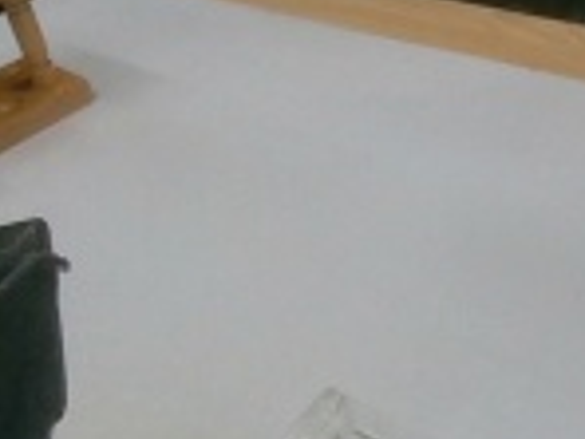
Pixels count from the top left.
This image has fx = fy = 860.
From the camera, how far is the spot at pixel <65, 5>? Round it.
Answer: About 26 in.
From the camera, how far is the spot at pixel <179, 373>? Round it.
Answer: About 13 in.
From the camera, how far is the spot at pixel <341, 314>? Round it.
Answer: About 14 in.
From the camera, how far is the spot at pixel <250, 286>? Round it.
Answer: About 14 in.
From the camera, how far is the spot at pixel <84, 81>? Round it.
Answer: About 20 in.
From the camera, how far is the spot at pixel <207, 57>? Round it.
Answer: About 21 in.
